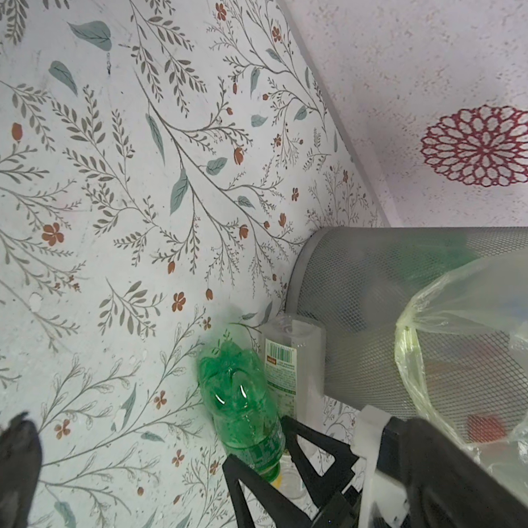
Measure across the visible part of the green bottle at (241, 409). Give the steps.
Actual size ~ 5.7 cm
Endpoints: (213, 420), (272, 399)
Size in the image = sqrt((272 - 213)**2 + (420 - 399)**2) = 63 px
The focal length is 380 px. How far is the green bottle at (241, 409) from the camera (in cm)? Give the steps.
Depth = focal length * actual size / size in the image = 380 * 5.7 / 63 = 34.4 cm
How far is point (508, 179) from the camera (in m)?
0.58
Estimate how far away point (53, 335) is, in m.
0.26
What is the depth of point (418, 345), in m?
0.35
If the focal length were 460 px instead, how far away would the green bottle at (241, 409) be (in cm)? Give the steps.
Depth = focal length * actual size / size in the image = 460 * 5.7 / 63 = 41.6 cm
